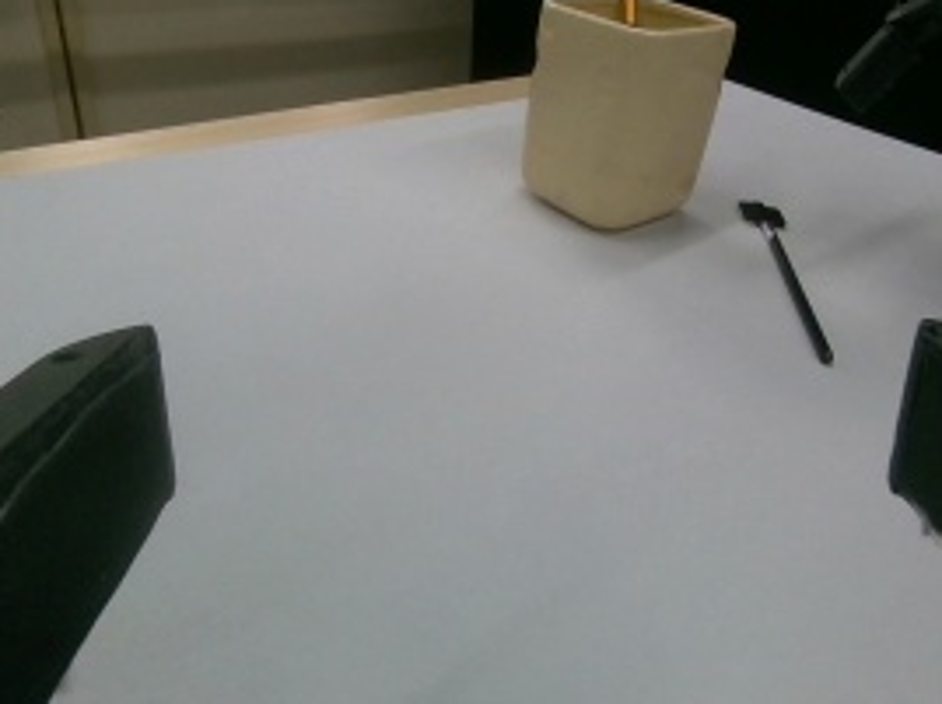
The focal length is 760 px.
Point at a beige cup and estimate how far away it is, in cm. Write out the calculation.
Location: (628, 82)
Opposite edges: (529, 94), (708, 130)
Span in pixels = √((708 - 529)² + (130 - 94)²) = 183 px
True span ≈ 9.9 cm
Distance from the camera = focal length × true span / span in pixels = 760 × 9.9 / 183 = 41.1 cm
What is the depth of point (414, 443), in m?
0.27
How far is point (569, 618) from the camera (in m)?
0.21
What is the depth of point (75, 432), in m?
0.07
